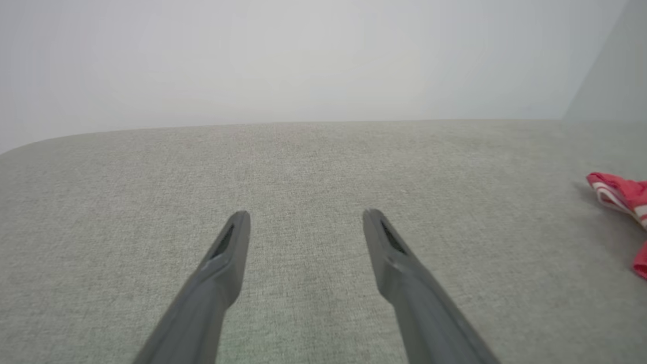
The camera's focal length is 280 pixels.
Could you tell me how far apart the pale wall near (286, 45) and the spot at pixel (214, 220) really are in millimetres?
Just about 356 millimeters.
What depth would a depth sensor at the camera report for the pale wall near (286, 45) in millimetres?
It's about 458 millimeters away.
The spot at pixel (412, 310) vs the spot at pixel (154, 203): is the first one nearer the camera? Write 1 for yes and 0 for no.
1
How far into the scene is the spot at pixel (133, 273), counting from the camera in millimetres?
It's roughly 171 millimeters from the lens.
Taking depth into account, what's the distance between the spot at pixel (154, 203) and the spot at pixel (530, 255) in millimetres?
About 275 millimeters, straight-line.
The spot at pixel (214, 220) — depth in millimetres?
Depth: 207 millimeters.
